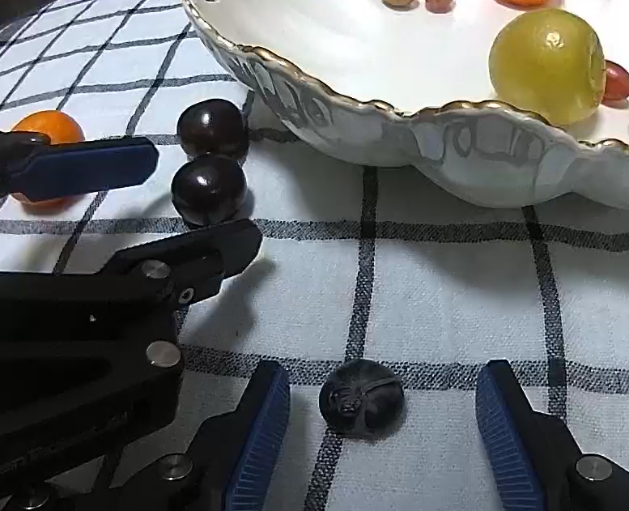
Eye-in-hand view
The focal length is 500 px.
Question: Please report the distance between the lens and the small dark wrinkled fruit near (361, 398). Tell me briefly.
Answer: Maybe 0.121m.

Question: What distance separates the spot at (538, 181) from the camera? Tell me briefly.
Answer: About 0.116m.

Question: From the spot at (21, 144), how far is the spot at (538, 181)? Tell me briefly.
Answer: It's about 0.156m.

